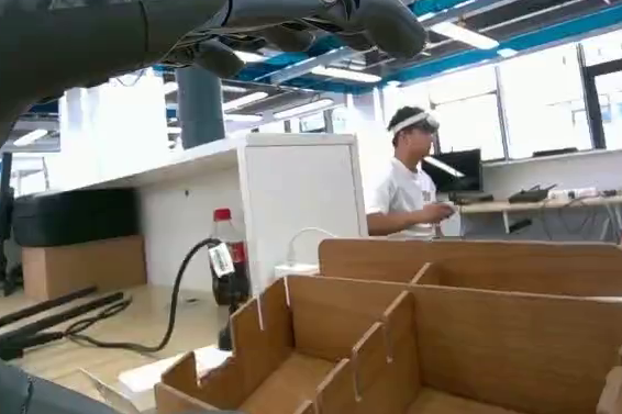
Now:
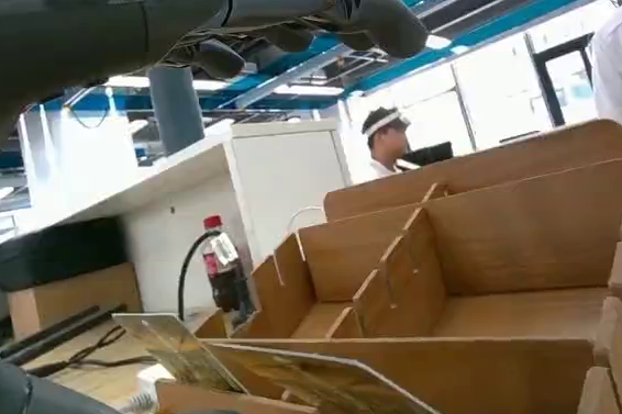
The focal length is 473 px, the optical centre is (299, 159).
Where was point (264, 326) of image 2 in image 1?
[235, 373]
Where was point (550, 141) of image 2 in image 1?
[552, 252]
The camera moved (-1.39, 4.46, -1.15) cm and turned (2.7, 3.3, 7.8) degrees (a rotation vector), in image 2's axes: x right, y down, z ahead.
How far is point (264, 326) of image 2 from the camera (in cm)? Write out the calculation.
Same point in image 1: (235, 373)
Lens distortion: small
Corrected for the turn = (235, 373) rotated by (-2.7, -3.3, -7.8) degrees = (238, 411)
Shift in y = 411 - 326 = 85 px
Pixels from centre = 411 - 159 = 252 px
Depth = (focal length × move down - pixels from centre × move ahead) / shift = (473 × 4.46 - 252 × (-1.15)) / 85 = (2109.58 - (-289.8)) / 85 = 2399.38 / 85 = 28.2 cm
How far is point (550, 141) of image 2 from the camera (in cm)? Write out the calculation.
Same point in image 1: (552, 252)
Lens distortion: small
Corrected for the turn = (552, 252) rotated by (-2.7, -3.3, -7.8) degrees = (531, 239)
Shift in y = 239 - 141 = 98 px
Pixels from centre = 239 - 159 = 80 px
Depth = (focal length × move down - pixels from centre × move ahead) / shift = (473 × 4.46 - 80 × (-1.15)) / 98 = (2109.58 - (-92)) / 98 = 2201.58 / 98 = 22.5 cm
